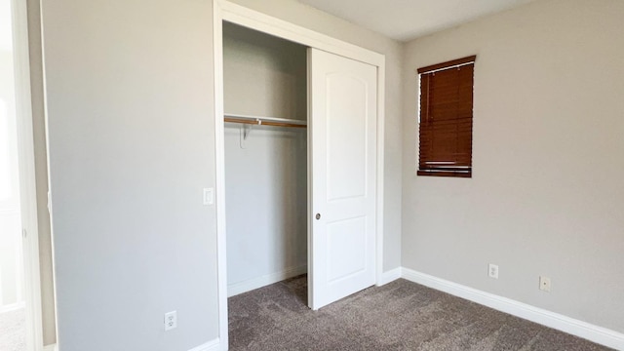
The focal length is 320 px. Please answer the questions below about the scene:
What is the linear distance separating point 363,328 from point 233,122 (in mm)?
2041

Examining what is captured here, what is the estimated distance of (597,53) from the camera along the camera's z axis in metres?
2.22

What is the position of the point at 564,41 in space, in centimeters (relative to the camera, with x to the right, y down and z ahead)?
(188, -100, 235)

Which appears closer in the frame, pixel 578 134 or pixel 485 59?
pixel 578 134

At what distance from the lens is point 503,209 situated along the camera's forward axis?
2715mm

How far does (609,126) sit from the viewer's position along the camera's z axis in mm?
2178

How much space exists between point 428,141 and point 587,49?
136 cm

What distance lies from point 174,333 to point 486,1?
326 centimetres

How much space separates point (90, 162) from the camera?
1628 millimetres

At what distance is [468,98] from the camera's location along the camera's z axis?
2.89 m

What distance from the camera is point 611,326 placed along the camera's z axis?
2219mm

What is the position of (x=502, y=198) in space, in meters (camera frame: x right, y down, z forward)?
(1.64, 0.20, 2.71)

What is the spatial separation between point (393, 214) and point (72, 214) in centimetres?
278

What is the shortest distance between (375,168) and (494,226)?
117cm

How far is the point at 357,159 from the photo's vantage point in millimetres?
3006

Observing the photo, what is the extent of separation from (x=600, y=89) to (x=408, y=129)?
153 centimetres

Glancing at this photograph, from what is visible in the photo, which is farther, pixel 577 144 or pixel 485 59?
pixel 485 59

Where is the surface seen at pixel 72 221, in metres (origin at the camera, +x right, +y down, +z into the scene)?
(-1.20, 0.23, 1.59)

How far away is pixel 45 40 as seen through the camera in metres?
1.48

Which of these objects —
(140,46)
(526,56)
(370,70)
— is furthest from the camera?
(370,70)

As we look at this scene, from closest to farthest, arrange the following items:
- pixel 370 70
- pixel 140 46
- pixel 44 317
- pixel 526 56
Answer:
pixel 140 46
pixel 44 317
pixel 526 56
pixel 370 70

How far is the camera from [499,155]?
2707 millimetres

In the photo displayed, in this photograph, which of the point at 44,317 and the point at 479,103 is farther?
the point at 479,103
